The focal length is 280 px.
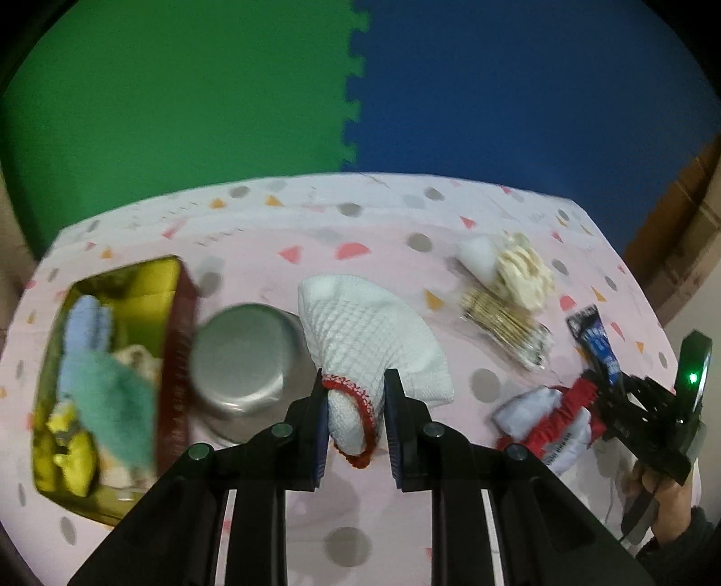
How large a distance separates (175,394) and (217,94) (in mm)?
387

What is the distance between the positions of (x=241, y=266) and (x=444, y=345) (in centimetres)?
22.3

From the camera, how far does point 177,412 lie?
0.161m

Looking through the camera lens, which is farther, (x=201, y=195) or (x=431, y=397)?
(x=201, y=195)

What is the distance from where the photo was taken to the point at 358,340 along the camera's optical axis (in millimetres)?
116

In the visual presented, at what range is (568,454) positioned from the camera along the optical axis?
156mm

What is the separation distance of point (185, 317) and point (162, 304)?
0.059 metres

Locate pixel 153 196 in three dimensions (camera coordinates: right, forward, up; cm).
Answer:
(-35.8, 35.9, 19.2)

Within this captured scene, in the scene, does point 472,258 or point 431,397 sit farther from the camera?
point 472,258

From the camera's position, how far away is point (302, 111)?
326 mm

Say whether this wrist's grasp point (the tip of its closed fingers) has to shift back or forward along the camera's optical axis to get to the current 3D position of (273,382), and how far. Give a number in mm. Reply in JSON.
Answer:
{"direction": "forward", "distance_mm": 40}

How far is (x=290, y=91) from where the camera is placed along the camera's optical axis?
0.976 ft

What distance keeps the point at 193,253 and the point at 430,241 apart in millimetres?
289

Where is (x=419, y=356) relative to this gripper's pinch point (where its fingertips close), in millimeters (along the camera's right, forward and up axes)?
(29, -1, 11)

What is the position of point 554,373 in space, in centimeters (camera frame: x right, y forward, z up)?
(20.2, 22.9, -7.0)

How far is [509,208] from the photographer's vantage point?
405 millimetres

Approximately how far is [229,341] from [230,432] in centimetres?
6.8

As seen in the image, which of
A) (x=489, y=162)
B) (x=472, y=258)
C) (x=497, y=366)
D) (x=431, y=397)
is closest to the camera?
(x=431, y=397)

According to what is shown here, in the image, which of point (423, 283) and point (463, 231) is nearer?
point (423, 283)

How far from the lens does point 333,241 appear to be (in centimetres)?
31.1

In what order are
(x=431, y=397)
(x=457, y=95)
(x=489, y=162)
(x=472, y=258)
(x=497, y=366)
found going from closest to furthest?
(x=431, y=397)
(x=497, y=366)
(x=472, y=258)
(x=457, y=95)
(x=489, y=162)

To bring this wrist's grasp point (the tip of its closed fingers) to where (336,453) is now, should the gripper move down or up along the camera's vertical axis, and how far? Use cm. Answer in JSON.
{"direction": "down", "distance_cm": 7.2}

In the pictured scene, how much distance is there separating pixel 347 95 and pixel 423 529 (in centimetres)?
49.9

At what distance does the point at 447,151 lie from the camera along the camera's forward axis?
0.399 metres

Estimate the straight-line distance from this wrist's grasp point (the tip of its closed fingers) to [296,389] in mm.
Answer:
67

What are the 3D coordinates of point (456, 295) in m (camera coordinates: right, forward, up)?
(0.102, 0.280, 0.012)

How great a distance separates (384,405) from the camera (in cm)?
10.3
